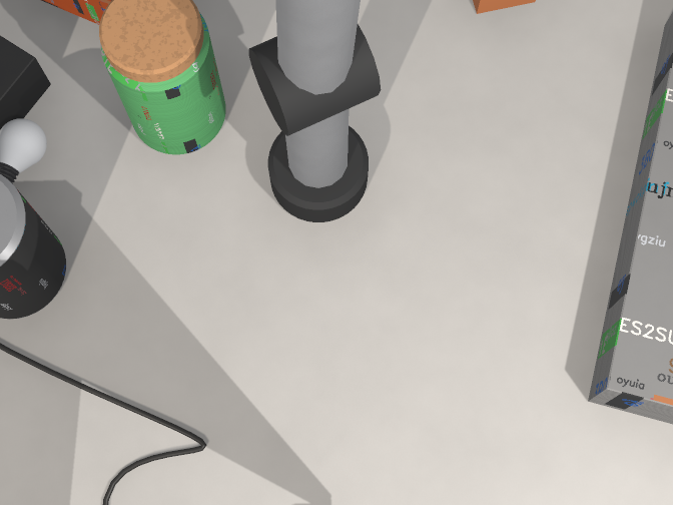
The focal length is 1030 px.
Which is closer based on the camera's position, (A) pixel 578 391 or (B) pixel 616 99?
(A) pixel 578 391

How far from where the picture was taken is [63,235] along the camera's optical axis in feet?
2.420

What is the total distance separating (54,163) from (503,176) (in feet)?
1.081

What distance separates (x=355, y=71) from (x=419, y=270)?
20.2 centimetres

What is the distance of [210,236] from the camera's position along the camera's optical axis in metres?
0.737

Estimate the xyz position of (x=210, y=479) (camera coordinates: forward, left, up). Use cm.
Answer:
(68.7, 8.4, -15.2)

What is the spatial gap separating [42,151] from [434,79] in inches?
11.56

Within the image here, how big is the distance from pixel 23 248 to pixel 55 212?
112 millimetres

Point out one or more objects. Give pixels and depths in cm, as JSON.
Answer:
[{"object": "bulb", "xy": [19, 147], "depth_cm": 72.4}]

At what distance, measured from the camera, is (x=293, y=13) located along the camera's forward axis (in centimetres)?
47.8

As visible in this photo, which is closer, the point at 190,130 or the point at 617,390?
the point at 617,390

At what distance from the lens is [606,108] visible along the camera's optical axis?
2.515 ft

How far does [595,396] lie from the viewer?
0.682m

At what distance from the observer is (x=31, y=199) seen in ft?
2.447

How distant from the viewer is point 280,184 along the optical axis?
712 millimetres

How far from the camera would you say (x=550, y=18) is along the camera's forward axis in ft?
2.588

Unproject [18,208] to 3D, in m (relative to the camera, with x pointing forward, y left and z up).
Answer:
(0.628, 0.196, 0.027)
